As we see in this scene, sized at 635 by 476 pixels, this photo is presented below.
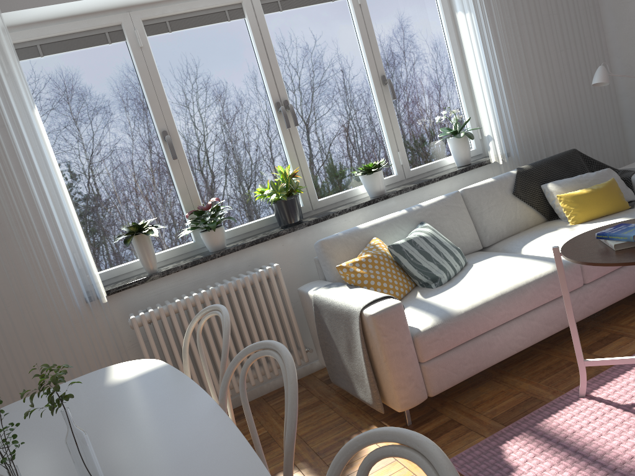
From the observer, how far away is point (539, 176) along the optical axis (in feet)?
12.1

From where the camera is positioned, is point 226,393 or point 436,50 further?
point 436,50

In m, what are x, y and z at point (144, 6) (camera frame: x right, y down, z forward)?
(-1.03, -1.43, 3.26)

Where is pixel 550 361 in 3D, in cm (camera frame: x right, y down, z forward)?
(118, 57, 278)

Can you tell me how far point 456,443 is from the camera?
7.63ft

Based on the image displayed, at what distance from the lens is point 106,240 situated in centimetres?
327

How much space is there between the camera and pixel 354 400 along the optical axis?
299 cm

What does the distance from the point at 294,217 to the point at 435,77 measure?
5.30 ft

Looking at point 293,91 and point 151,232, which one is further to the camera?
point 293,91

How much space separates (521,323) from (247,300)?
150 centimetres

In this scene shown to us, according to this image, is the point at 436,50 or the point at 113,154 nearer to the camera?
the point at 113,154

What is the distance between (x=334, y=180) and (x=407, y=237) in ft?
2.88

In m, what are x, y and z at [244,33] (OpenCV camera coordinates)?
(-0.47, -1.37, 3.52)

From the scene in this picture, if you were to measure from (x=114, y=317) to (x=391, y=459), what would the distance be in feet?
5.45

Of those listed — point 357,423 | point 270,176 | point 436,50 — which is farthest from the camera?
point 436,50

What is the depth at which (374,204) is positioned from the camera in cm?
365

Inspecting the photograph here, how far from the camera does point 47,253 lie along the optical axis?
2.84 meters

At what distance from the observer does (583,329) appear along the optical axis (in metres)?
3.02

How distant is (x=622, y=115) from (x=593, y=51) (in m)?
0.61

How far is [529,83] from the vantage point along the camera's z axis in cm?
400

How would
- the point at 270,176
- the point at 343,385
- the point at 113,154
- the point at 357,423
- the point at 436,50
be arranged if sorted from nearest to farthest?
the point at 357,423, the point at 343,385, the point at 113,154, the point at 270,176, the point at 436,50

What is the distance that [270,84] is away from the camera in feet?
11.7

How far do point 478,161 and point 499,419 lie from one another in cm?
217
